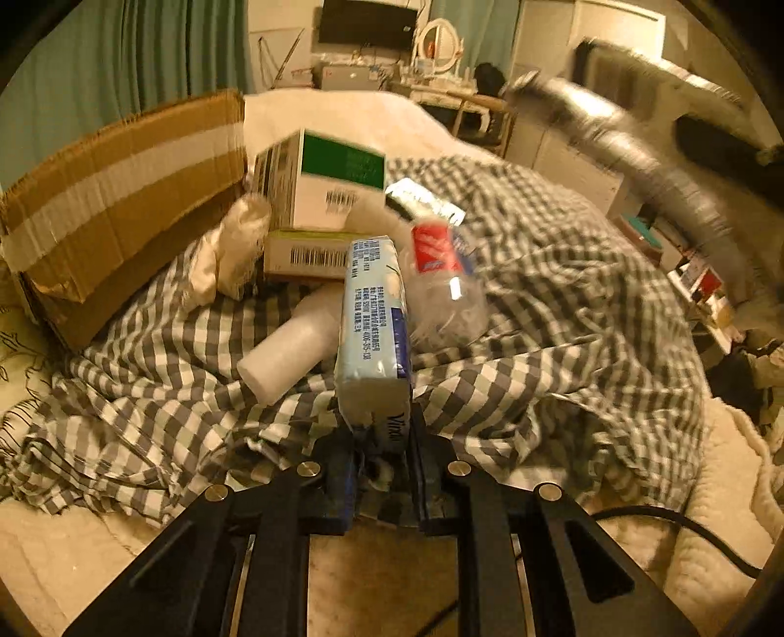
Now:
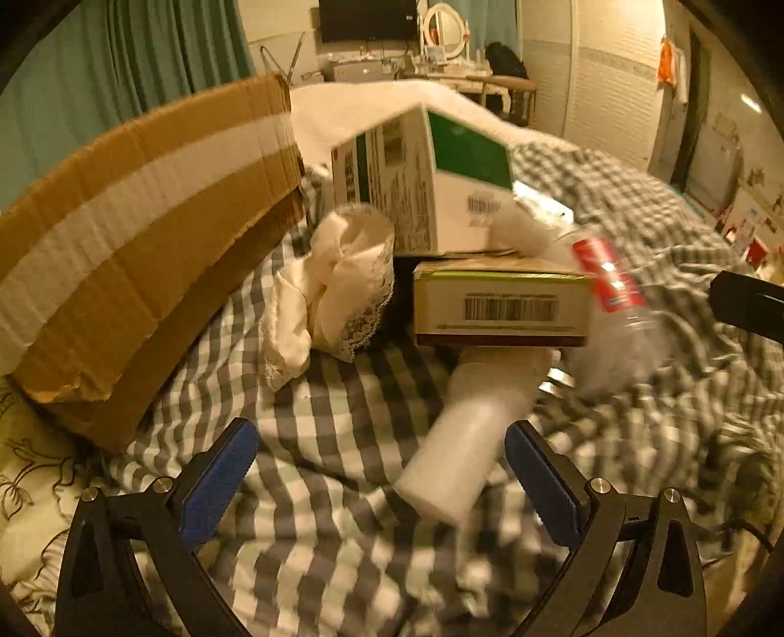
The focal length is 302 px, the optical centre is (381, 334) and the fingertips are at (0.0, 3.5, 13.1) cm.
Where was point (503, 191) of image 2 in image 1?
[371, 190]
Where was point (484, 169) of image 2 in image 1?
[352, 173]
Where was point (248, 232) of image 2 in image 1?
[194, 210]
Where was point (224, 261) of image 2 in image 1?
[175, 228]
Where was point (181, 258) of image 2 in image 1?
[146, 220]
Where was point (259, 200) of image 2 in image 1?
[207, 187]
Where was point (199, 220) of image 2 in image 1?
[162, 196]
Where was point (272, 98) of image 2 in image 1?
[229, 112]
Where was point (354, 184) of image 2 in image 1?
[262, 182]
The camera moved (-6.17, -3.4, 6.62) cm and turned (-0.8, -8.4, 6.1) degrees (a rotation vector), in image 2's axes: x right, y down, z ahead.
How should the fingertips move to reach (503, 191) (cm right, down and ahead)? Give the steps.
In image 1: (371, 190)
Lens distortion: too large to triangulate
Depth by eye ~ 15.2 cm
Right of the camera ~ 7.2 cm
Down from the camera ~ -8.4 cm
Offset = (right, down, depth) - fingertips = (7.2, -8.4, 15.2) - (0.0, 3.5, 13.1) = (7.2, -11.9, 2.1) cm
Between the fingers? no
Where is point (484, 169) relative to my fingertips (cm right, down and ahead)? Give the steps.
In image 1: (352, 173)
Lens distortion: too large to triangulate
Depth by eye ~ 13.8 cm
Right of the camera ~ 5.6 cm
Down from the camera ~ -8.9 cm
Offset = (right, down, depth) - fingertips = (5.6, -8.9, 13.8) - (0.0, 3.5, 13.1) = (5.6, -12.4, 0.7) cm
Between the fingers? no
